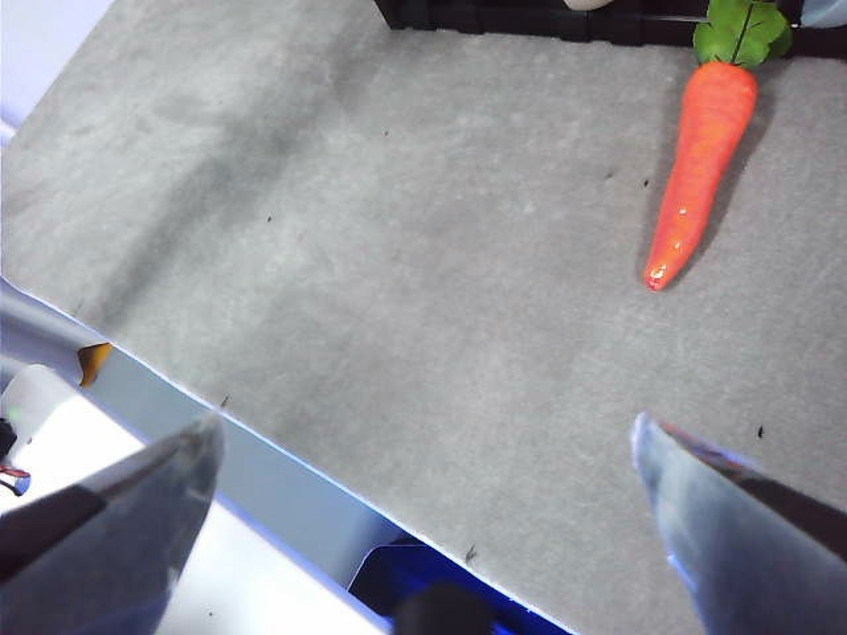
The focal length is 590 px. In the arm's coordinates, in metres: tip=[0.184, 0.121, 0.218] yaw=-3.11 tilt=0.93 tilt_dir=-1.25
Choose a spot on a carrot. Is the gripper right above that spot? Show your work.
Carrot: at (695, 159)
Going straight down, the gripper lands at: (578, 555)
Gap right in the picture ≈ 0.094 m
Gap up in the picture ≈ 0.201 m
Picture right, in the arm's axes = (cos(yaw), sin(yaw)) = (cos(-3.11), sin(-3.11)) = (-1.000, -0.032)
Picture up, in the arm's axes = (-sin(yaw), cos(yaw)) = (0.032, -1.000)
Move = gap right · picture right + gap up · picture up = 0.094 · (-1.000, -0.032) + 0.201 · (0.032, -1.000) = (-0.088, -0.204) m
New position = tip + move = (0.184, 0.121) + (-0.088, -0.204) = (0.096, -0.083) m
Distance to move = √((-0.088)² + (-0.204)²) = 0.222 m
Lined up (within 0.02 m)? 0.222 ≥ 0.02, so no
